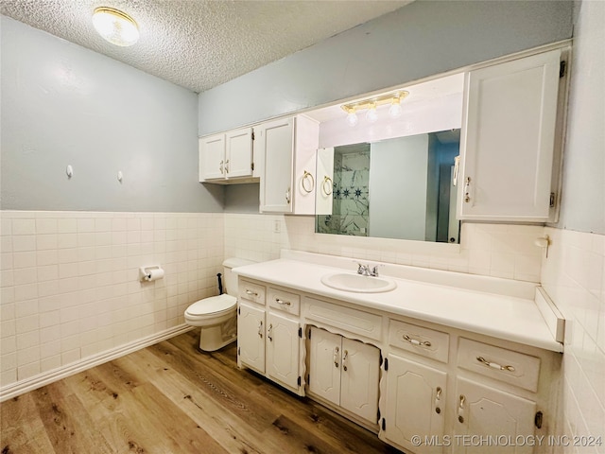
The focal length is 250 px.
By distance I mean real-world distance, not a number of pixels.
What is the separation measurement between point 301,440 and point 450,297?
3.83 ft

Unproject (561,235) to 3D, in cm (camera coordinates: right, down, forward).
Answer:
(108, 3, 102)

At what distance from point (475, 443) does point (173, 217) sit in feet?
9.08

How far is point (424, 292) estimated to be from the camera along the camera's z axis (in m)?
1.43

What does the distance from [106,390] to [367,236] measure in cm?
221

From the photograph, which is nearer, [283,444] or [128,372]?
[283,444]

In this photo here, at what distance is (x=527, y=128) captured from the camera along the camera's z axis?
1.13 meters

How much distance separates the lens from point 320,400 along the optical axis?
5.35 ft

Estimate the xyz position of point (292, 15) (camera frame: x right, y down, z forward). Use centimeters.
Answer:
(-6, -135, 157)

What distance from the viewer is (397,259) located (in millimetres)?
1763

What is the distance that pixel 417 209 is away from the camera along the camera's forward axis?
66.9 inches

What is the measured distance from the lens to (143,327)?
2.35m

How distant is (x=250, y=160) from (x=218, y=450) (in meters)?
2.06

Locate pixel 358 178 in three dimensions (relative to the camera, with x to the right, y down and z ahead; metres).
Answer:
(0.45, -0.39, 1.97)

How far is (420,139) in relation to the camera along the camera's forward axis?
1.68m

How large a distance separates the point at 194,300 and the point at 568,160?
3097 mm

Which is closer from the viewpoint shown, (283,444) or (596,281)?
(596,281)

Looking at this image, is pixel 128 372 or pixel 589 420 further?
pixel 128 372

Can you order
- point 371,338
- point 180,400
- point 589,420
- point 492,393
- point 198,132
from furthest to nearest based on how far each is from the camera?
point 198,132, point 180,400, point 371,338, point 492,393, point 589,420

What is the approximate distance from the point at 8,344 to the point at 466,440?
9.13 feet

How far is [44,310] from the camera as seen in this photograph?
70.9 inches

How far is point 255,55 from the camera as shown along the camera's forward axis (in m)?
2.01

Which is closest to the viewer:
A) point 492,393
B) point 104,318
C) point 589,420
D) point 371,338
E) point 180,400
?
point 589,420
